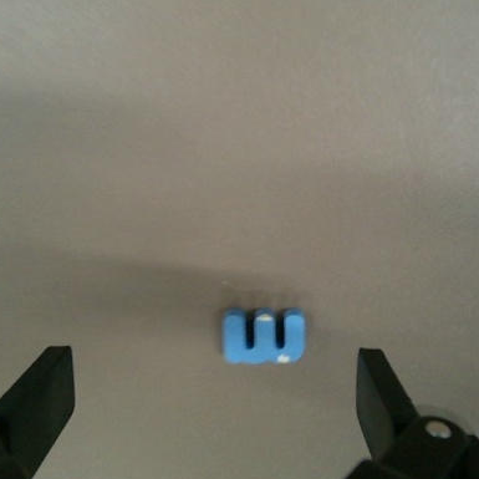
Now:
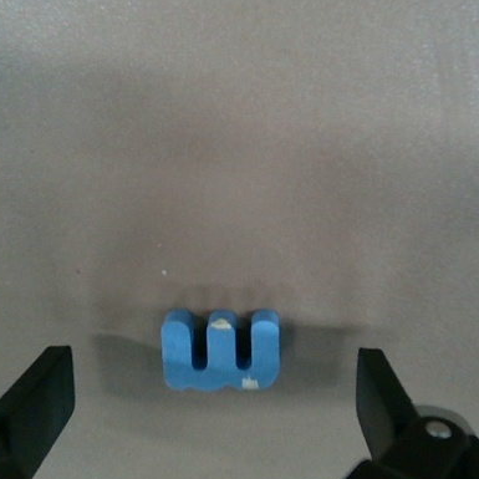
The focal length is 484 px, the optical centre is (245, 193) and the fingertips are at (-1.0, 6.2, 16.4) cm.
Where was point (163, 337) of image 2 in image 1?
[224, 327]
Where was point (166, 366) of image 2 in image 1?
[225, 346]
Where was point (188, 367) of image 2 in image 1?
[241, 347]
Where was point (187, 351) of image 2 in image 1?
[241, 336]
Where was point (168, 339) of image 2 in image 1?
[227, 327]
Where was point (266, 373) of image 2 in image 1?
[295, 352]
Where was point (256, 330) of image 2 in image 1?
[288, 322]
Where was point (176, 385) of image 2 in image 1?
[231, 359]
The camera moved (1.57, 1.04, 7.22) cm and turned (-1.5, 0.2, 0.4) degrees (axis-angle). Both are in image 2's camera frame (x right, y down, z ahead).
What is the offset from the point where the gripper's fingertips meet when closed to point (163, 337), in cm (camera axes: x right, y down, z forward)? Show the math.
In image 1: (224, 327)
Lens distortion: small
Without the rotation = (224, 327) rotated by (1.5, -0.2, -0.4) degrees = (223, 314)
Parallax in x = 223 − 163 = 60 px
Pixels from centre = 223 − 245 = -22 px
Depth = (focal length × move right − pixels from centre × move ahead) ÷ parallax = (484 × 1.57 − (-22) × 7.22) ÷ 60 = (759.88 − (-158.84)) ÷ 60 = 918.72 ÷ 60 = 15.3 cm
Right of the camera = (x − centre x) × depth ÷ focal length = (163 − 245) × 15.3 ÷ 484 = -2.6 cm
Down from the camera = (y − centre y) × depth ÷ focal length = (337 − 193) × 15.3 ÷ 484 = 4.6 cm
Offset = (right, down, depth) − fingertips = (-2.6, 4.6, 15.3) − (-1.0, 6.2, 16.4) = (-1.6, -1.6, -1.1) cm
Would the fingertips close on that exact spot? maybe
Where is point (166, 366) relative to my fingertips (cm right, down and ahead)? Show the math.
In image 1: (225, 346)
Lens distortion: small
Without the rotation = (225, 346) rotated by (1.5, -0.2, -0.4) degrees = (224, 332)
Parallax in x = 224 − 166 = 58 px
Pixels from centre = 224 − 245 = -21 px
Depth = (focal length × move right − pixels from centre × move ahead) ÷ parallax = (484 × 1.57 − (-21) × 7.22) ÷ 58 = (759.88 − (-151.62)) ÷ 58 = 911.5 ÷ 58 = 15.7 cm
Right of the camera = (x − centre x) × depth ÷ focal length = (166 − 245) × 15.7 ÷ 484 = -2.6 cm
Down from the camera = (y − centre y) × depth ÷ focal length = (366 − 193) × 15.7 ÷ 484 = 5.6 cm
Offset = (right, down, depth) − fingertips = (-2.6, 5.6, 15.7) − (-1.0, 6.2, 16.4) = (-1.6, -0.6, -0.7) cm
Would the fingertips close on that exact spot? yes
